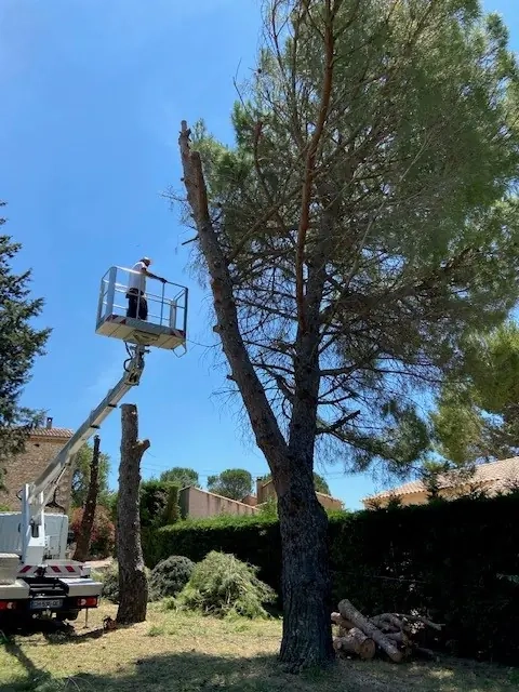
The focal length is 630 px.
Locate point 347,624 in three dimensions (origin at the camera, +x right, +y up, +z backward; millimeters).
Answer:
(1195, -3776, -8570)

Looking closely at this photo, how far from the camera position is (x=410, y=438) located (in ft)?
30.2

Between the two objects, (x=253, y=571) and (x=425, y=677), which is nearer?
(x=425, y=677)

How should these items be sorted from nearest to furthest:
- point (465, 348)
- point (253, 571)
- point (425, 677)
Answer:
point (425, 677) < point (465, 348) < point (253, 571)

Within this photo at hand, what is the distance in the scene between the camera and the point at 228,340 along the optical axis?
7.71 metres

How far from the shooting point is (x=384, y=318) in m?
8.22

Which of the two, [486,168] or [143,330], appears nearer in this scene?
[486,168]

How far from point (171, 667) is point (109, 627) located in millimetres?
3415

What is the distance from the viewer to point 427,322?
824 centimetres

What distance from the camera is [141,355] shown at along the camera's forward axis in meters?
9.16

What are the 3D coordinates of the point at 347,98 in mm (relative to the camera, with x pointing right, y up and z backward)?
(988, 2770, -7086)

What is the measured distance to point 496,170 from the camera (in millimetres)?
7844

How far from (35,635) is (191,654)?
11.2 feet

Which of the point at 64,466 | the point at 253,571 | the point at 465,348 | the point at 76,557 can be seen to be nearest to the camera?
the point at 465,348

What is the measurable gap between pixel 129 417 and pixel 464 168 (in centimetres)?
716

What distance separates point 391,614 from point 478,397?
333 cm

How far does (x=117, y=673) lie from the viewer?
264 inches

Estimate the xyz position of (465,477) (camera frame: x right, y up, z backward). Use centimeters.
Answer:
(305, -195, -937)

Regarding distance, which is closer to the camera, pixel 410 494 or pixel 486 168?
pixel 486 168

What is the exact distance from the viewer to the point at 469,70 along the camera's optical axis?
24.8ft

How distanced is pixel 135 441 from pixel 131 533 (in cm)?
159

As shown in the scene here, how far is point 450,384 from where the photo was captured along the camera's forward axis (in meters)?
8.80

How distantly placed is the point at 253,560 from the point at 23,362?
1146 centimetres
